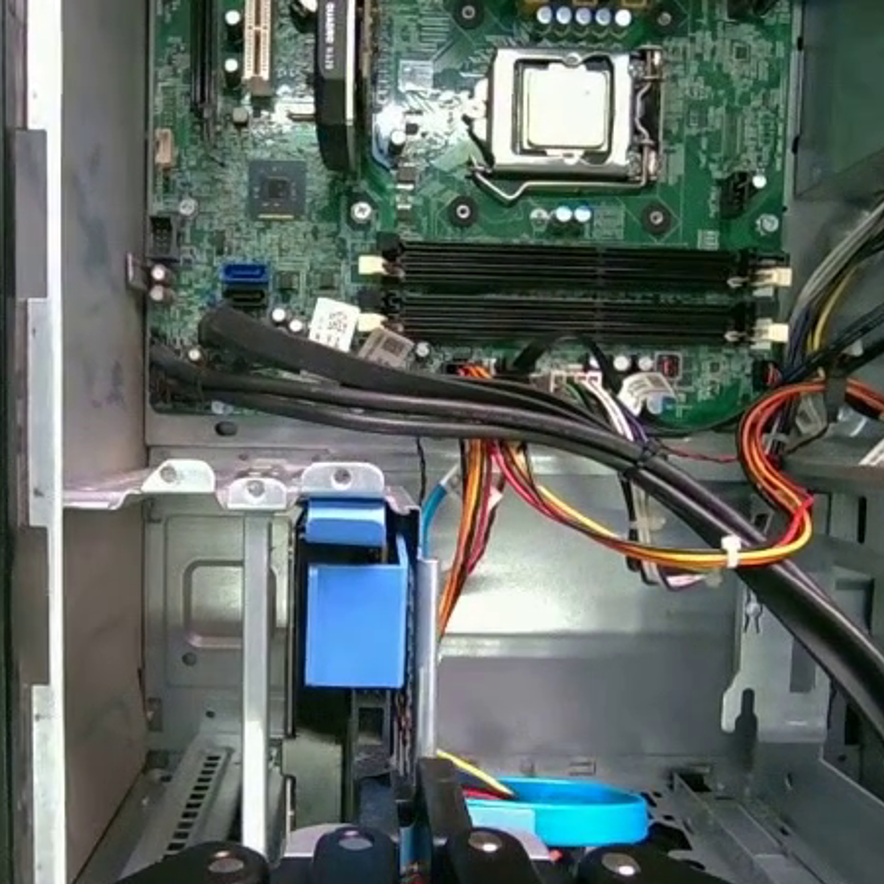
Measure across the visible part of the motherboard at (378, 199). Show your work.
True size ≈ 24.3 cm
Opposite edges: (152, 192), (783, 214)
Size in pixels = √((783 − 152)² + (214 − 192)²) = 631 px
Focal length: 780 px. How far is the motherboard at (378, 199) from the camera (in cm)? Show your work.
Distance from the camera = focal length × true size ÷ size in pixels = 780 × 24.3 ÷ 631 = 30.0 cm
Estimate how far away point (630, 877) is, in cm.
10.4
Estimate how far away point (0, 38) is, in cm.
14.0
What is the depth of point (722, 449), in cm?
30.8
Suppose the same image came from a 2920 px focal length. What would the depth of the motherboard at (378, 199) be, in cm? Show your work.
Distance from the camera = focal length × true size ÷ size in pixels = 2920 × 24.3 ÷ 631 = 112.5 cm
